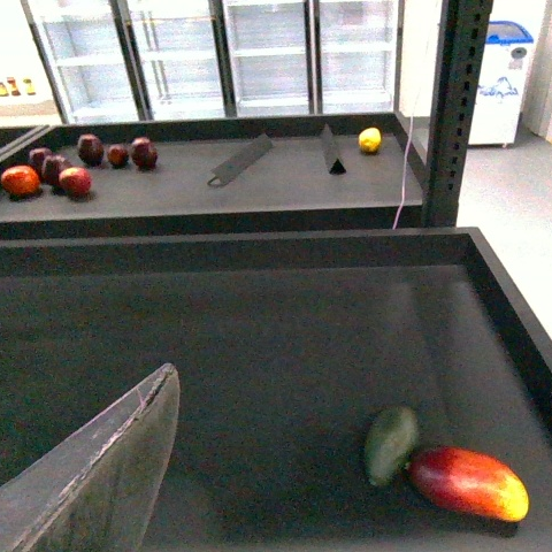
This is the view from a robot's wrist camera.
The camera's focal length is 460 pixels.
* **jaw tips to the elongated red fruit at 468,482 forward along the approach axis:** 0.221 m
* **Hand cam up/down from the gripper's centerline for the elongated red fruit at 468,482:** down
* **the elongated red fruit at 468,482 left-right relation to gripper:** right
